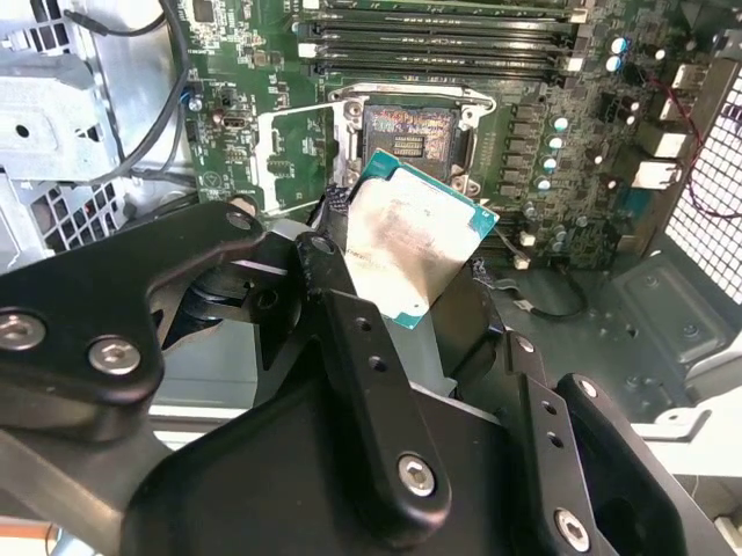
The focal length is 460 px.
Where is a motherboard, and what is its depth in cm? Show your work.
Position in the image: (526, 107)
Endpoints: (187, 134), (688, 134)
Size in pixels = 688 − 187 = 501 px
Physical size ≈ 30.1 cm
Distance = focal length × physical size / size in pixels = 460 × 30.1 / 501 = 27.6 cm
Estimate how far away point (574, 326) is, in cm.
30.1
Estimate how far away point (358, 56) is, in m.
0.27
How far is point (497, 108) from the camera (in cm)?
28.2
